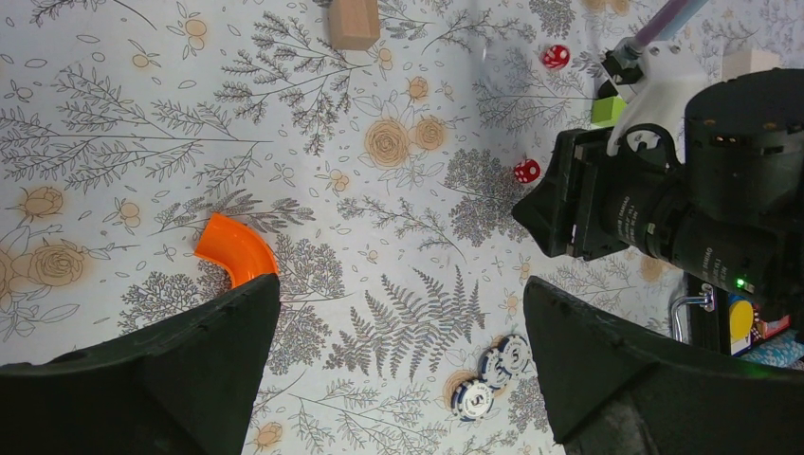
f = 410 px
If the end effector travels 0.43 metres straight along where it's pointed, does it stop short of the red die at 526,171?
no
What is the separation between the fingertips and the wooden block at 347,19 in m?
0.222 metres
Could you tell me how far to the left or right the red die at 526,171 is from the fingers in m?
right: 0.118 metres
